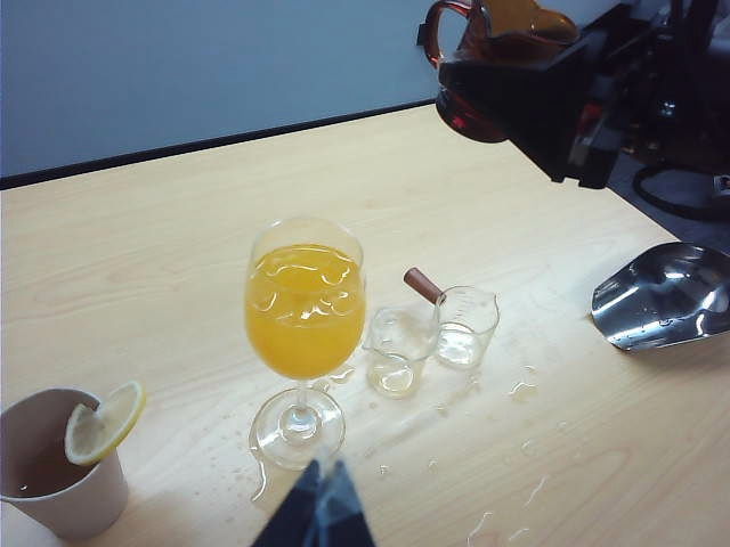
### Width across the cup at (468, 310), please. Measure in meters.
0.059 m.

